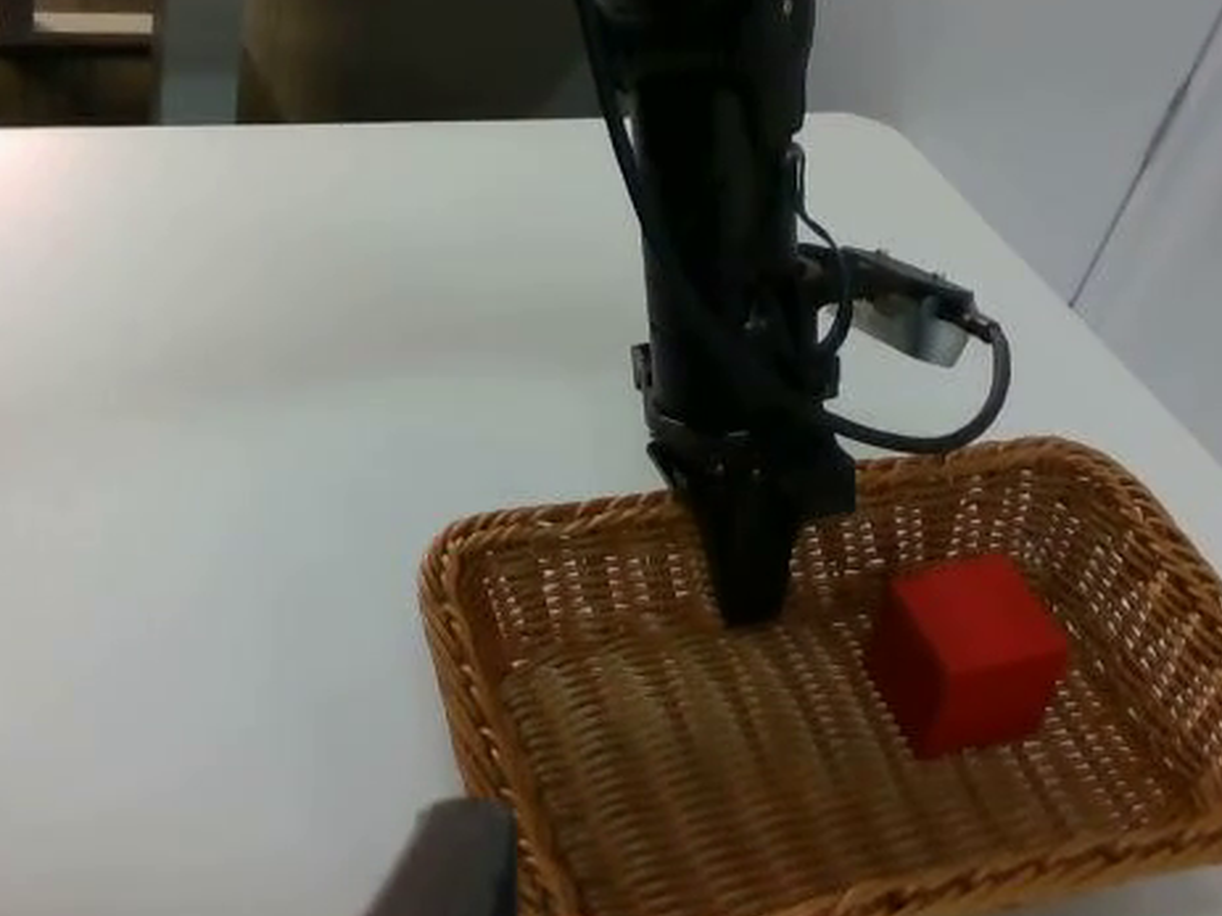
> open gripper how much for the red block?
7.1 cm
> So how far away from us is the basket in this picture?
58.6 cm
